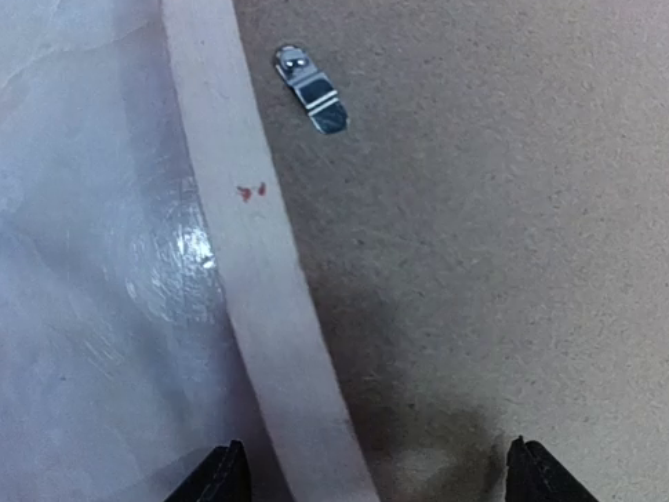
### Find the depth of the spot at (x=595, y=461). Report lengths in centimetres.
It's roughly 10.2 cm from the lens.

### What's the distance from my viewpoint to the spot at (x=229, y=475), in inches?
Estimated at 3.4 in.

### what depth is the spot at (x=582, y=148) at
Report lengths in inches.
Roughly 4.4 in from the viewpoint.

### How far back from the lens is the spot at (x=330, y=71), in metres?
It's about 0.105 m away.

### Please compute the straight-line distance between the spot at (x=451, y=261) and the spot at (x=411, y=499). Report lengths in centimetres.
Approximately 5.3 cm.

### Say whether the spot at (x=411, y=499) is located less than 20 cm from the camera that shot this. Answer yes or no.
Yes

